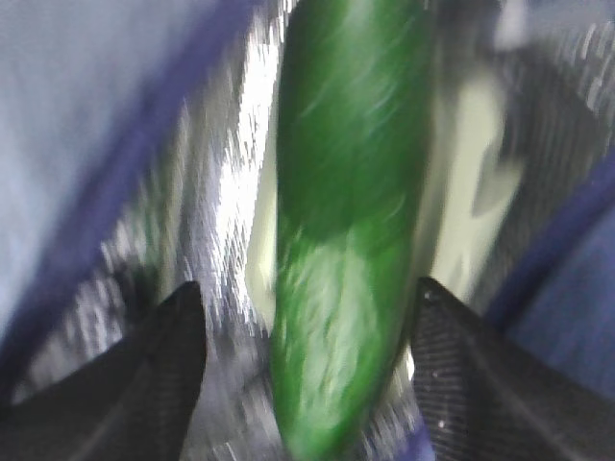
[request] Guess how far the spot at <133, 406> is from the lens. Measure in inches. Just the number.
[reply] 3.0
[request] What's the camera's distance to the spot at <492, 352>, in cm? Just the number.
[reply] 8.3
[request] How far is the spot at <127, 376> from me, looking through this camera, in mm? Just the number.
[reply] 77
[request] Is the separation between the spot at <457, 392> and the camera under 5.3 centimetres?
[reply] no
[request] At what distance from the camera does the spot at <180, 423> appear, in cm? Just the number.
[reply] 10.3
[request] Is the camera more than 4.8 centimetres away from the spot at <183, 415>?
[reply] yes
